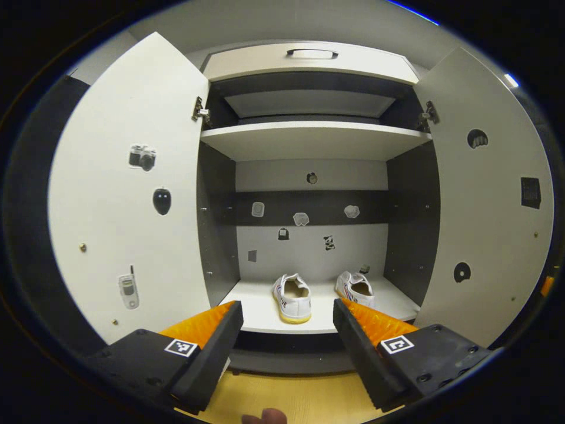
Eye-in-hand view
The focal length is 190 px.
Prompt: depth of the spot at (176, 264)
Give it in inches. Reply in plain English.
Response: 9.8 in.

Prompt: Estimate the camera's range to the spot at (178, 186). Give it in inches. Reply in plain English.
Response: I'd estimate 10.5 in.

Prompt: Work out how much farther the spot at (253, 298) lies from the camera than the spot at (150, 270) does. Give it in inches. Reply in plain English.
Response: It's 10.5 in farther away.

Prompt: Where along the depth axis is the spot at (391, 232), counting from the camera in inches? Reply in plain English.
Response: Somewhere near 19.9 in.

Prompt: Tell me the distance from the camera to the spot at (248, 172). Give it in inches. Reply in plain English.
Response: It's about 22.2 in away.

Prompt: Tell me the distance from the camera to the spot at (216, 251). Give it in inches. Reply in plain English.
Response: Roughly 16.6 in from the viewpoint.

